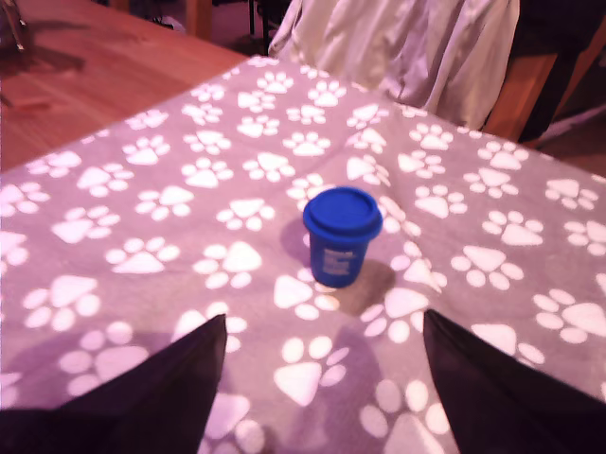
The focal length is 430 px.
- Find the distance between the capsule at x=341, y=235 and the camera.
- around 0.182 meters
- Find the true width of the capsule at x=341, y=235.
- around 0.032 meters
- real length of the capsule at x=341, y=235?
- around 0.047 meters
